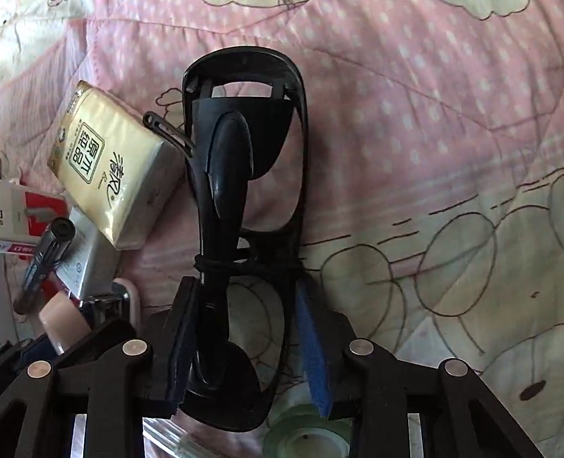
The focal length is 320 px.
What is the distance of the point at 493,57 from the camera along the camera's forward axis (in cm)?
9.9

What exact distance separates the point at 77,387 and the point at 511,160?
0.156m

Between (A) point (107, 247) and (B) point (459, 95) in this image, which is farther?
(A) point (107, 247)

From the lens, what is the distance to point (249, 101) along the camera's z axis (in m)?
0.109

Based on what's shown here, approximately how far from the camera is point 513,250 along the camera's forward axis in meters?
0.101

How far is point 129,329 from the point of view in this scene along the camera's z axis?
0.417ft

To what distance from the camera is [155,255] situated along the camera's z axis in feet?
0.479

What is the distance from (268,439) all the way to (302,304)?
0.074m

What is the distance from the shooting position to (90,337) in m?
0.111

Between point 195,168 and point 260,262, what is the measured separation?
0.042 m

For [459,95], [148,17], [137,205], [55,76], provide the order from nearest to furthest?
[459,95] → [137,205] → [148,17] → [55,76]

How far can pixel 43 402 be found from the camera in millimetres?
49

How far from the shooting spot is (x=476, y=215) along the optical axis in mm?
105

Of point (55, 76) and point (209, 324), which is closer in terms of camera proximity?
point (209, 324)

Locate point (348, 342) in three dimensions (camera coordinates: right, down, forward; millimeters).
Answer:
(19, 31, 85)

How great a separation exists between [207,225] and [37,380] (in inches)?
2.93

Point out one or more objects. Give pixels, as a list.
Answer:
- glasses (243, 190)

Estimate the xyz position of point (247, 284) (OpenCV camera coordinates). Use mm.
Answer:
(-14, 23, 132)
